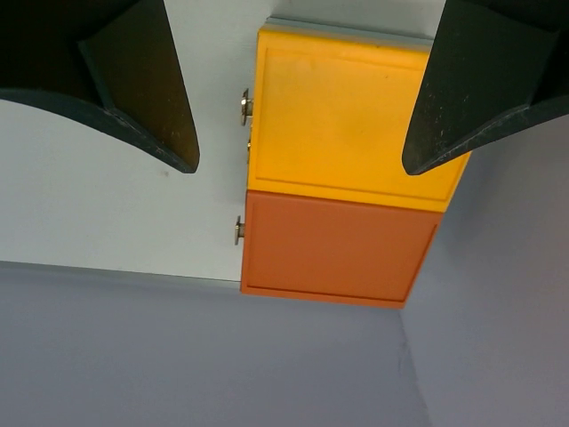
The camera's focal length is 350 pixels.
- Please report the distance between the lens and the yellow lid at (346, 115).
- 34.4 cm.
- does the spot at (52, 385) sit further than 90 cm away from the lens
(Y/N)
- N.
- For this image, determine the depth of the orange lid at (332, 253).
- 43.5 cm.
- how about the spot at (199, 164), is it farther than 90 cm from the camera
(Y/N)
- N.
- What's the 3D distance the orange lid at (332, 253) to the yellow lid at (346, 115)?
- 17.4 cm.
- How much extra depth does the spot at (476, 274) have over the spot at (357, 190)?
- 12.9 cm.
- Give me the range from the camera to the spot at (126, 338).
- 67.9 cm.
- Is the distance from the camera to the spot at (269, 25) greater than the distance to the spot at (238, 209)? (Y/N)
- N.
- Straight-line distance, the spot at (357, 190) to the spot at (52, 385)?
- 60.8 cm.
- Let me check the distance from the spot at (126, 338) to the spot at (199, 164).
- 37.4 cm.
